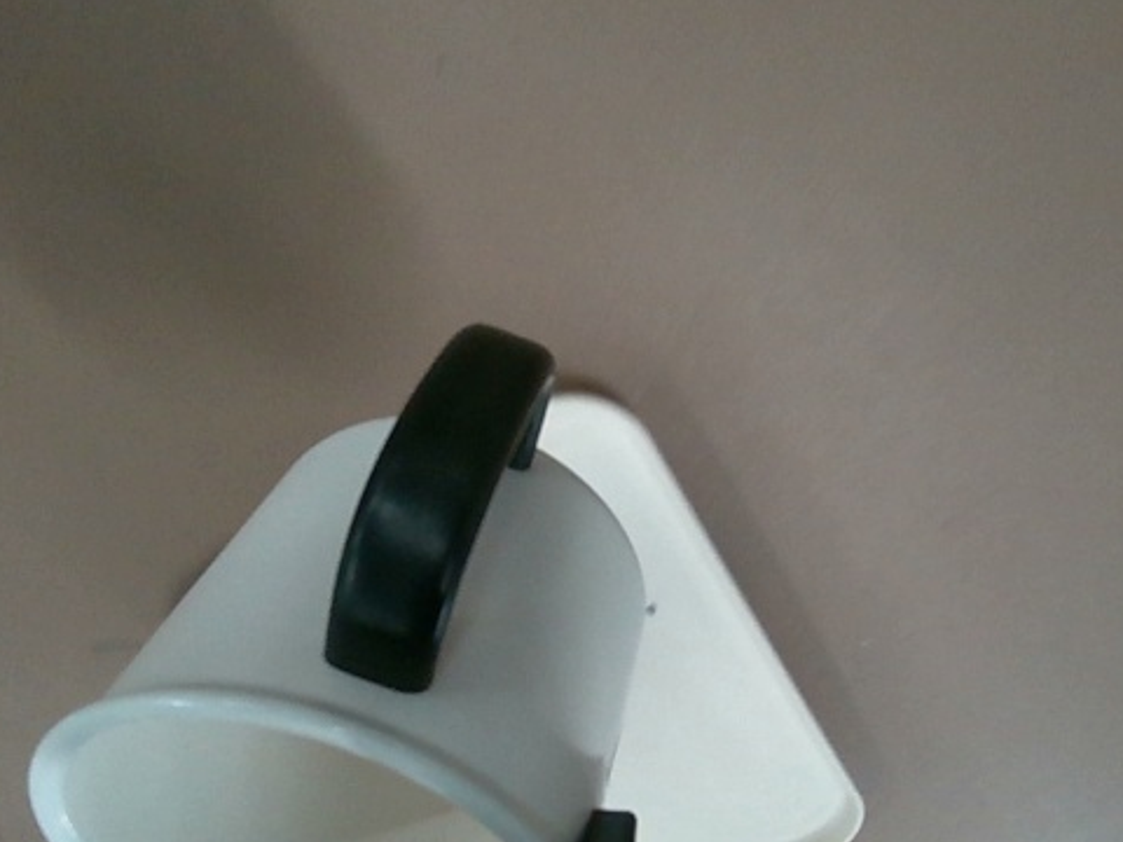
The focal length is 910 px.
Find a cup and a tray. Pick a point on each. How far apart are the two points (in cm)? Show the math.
Cup: pixel (433, 660), depth ~ 12.7 cm
Tray: pixel (749, 730), depth ~ 45.1 cm
Difference across the image ~ 11.4 cm
Depth difference = 45.1 - 12.7 = 32.4 cm
Distance = sqrt(difference across the image**2 + depth difference**2) = sqrt(11.4**2 + 32.4**2) = 34.3 cm
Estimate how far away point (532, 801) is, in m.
0.133
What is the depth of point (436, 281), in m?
0.325
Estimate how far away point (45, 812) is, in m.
0.147
